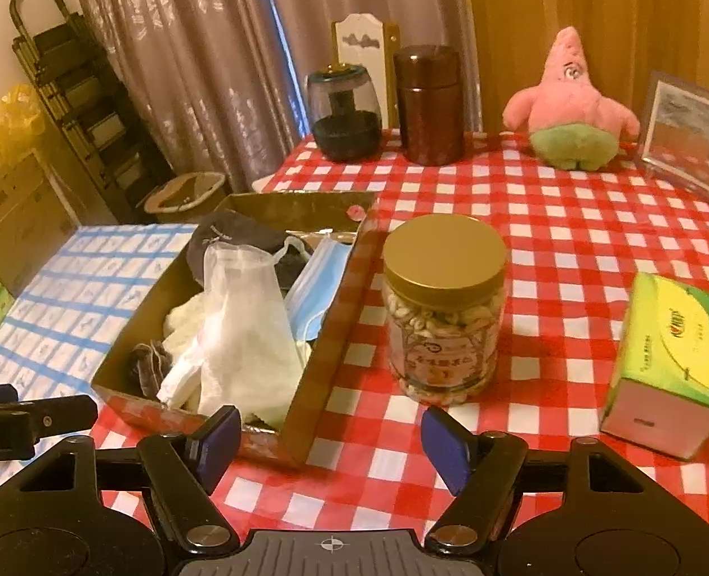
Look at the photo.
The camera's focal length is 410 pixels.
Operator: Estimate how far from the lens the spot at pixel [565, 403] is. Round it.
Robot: It's 32 cm away.
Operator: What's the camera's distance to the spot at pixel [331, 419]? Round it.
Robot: Looks like 36 cm.
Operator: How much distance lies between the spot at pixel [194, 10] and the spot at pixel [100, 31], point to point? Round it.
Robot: My estimate is 67 cm.
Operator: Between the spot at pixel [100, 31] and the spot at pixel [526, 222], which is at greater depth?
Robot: It's the spot at pixel [100, 31].
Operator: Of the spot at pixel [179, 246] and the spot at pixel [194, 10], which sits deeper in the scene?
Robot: The spot at pixel [194, 10] is farther.
